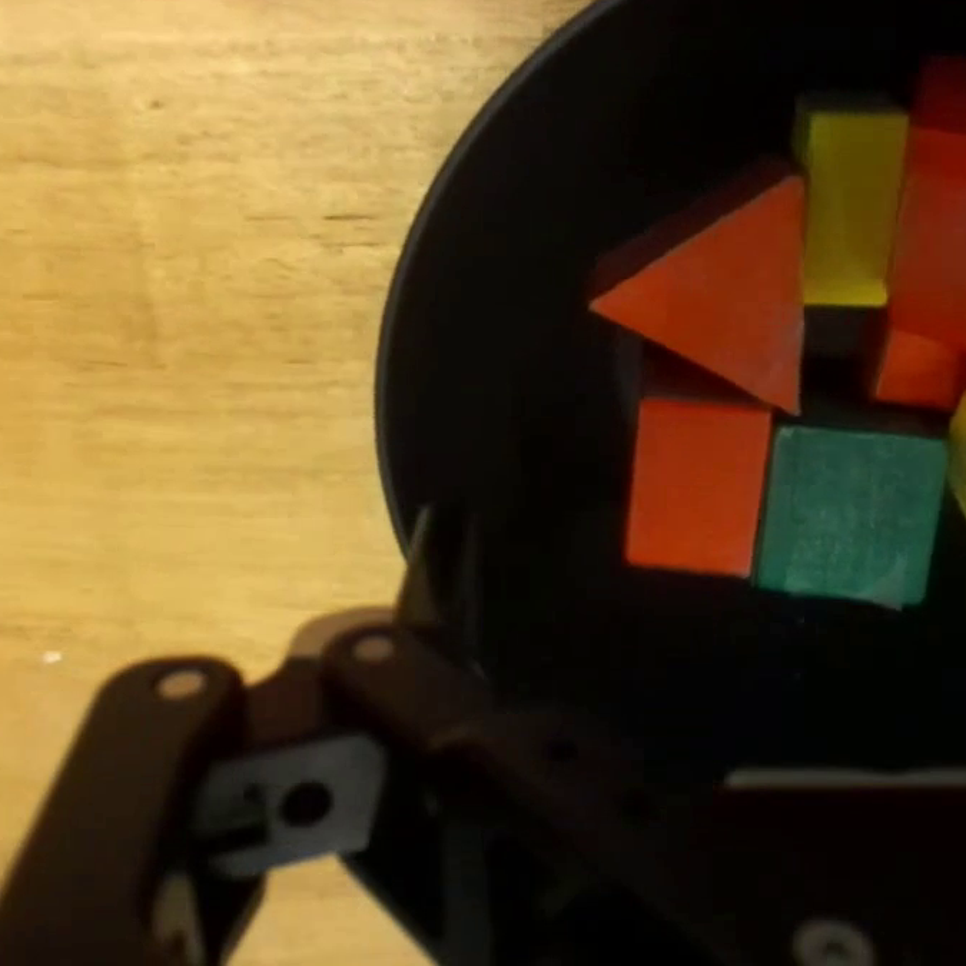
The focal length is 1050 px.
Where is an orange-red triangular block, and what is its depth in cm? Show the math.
Location: (699, 284)
Edges: (597, 283), (799, 286)
Apparent size = √((799 - 597)² + (286 - 283)²) = 202 px
Physical size ≈ 3.8 cm
Distance = focal length × physical size / apparent size = 1050 × 3.8 / 202 = 19.8 cm
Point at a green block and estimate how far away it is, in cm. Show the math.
Location: (852, 481)
Edges: (840, 596), (862, 430)
Apparent size = √((862 - 840)² + (596 - 430)²) = 167 px
Physical size ≈ 3.9 cm
Distance = focal length × physical size / apparent size = 1050 × 3.9 / 167 = 24.5 cm
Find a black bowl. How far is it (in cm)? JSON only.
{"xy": [737, 674], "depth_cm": 24.4}
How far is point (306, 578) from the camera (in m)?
0.280
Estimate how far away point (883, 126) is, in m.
0.192
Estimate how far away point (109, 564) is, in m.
0.283
